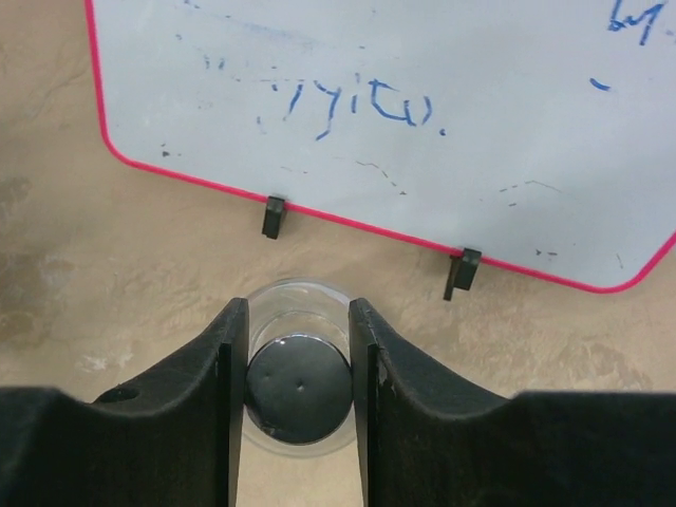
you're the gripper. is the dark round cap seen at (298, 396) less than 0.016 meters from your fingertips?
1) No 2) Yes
1
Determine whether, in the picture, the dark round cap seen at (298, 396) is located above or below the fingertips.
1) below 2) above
1
